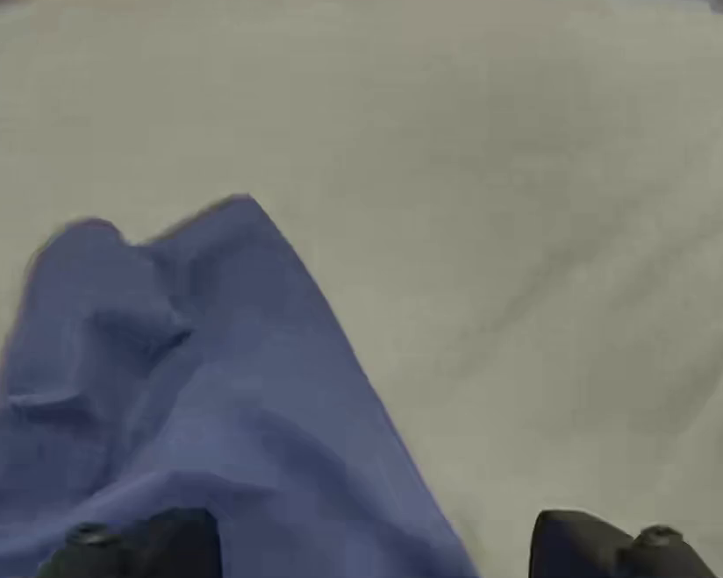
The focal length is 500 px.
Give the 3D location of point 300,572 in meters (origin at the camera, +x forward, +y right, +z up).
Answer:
(0.137, -0.019, -0.087)

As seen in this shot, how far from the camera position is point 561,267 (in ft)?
0.712

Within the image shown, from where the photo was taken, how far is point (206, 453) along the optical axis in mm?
152

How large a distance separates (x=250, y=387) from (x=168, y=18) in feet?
1.317

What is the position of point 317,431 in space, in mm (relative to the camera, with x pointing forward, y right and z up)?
(159, -15, -47)

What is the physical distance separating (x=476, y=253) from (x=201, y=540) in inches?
6.66

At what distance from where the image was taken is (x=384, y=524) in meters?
0.144

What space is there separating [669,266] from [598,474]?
0.122m

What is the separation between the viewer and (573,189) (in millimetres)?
252

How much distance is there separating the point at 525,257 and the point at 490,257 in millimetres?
16

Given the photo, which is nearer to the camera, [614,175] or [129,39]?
[614,175]

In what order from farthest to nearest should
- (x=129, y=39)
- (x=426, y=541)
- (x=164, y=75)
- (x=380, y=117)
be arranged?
(x=129, y=39)
(x=164, y=75)
(x=380, y=117)
(x=426, y=541)

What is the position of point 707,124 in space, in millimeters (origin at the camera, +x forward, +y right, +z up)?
(313, 267, 129)

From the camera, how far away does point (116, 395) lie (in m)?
0.168

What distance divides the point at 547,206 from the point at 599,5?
396 millimetres

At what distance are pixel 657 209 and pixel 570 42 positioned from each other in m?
0.221

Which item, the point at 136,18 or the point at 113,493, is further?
the point at 136,18

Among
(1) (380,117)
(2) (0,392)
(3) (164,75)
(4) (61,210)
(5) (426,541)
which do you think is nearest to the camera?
(5) (426,541)

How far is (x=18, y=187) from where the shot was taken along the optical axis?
0.254 meters

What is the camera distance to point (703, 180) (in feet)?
0.876

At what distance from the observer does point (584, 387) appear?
0.591ft

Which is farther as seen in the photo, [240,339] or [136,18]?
[136,18]

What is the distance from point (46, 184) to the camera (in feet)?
0.831
